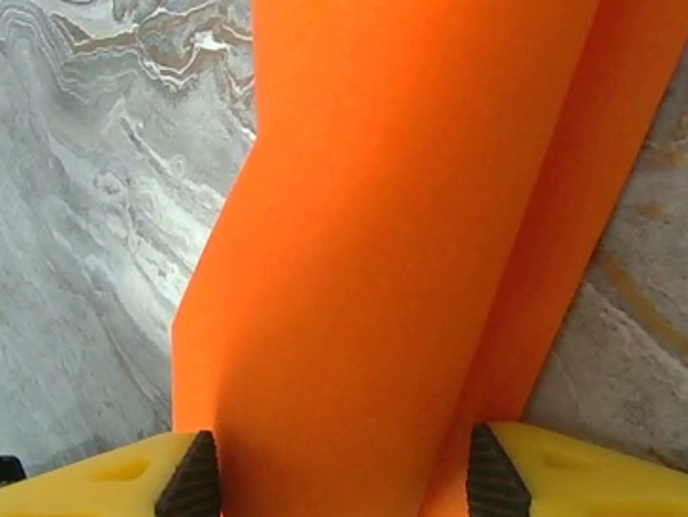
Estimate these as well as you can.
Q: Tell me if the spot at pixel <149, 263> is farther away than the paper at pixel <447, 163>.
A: yep
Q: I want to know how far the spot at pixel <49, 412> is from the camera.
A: 228 millimetres
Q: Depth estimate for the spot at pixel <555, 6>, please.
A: 71 millimetres
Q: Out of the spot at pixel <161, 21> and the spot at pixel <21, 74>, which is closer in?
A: the spot at pixel <161, 21>
